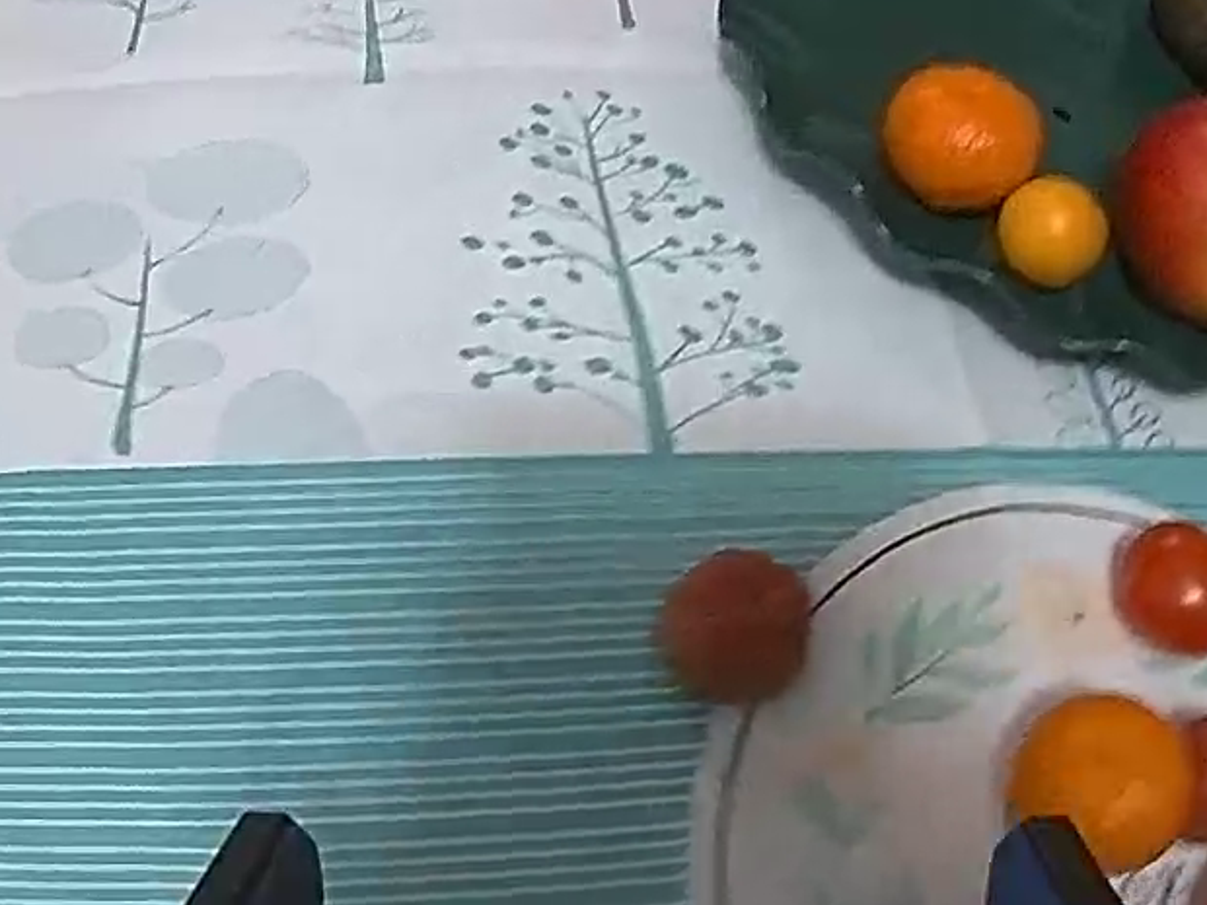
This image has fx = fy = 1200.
**Question:** If I push the white plate located at x=845, y=814 from its right side, will it move toward the centre or away from the centre of the photo?
**Answer:** toward the centre

**Question:** Is a right pan the correct fix for the white plate located at x=845, y=814 being off-centre?
**Answer:** yes

